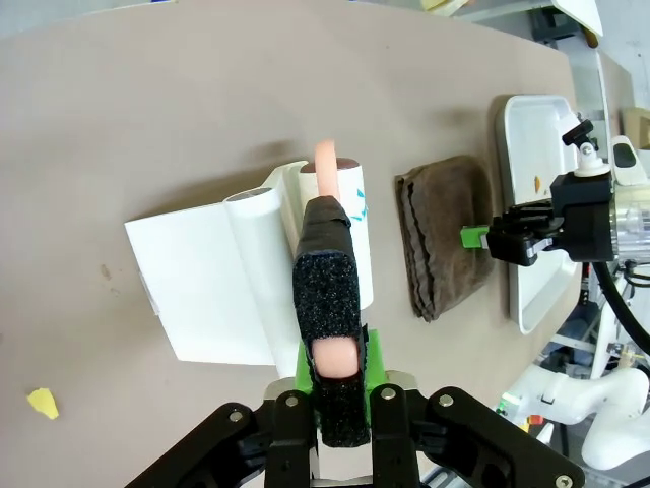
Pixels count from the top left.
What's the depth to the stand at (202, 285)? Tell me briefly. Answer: From the lens, the stand at (202, 285) is about 202 millimetres away.
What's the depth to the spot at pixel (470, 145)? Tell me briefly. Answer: From the lens, the spot at pixel (470, 145) is about 398 millimetres away.
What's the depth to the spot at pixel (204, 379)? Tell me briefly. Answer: From the lens, the spot at pixel (204, 379) is about 252 millimetres away.
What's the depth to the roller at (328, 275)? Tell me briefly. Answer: From the lens, the roller at (328, 275) is about 98 millimetres away.
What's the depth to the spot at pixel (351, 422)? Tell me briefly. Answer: From the lens, the spot at pixel (351, 422) is about 116 millimetres away.
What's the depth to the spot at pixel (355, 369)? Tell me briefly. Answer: From the lens, the spot at pixel (355, 369) is about 108 millimetres away.
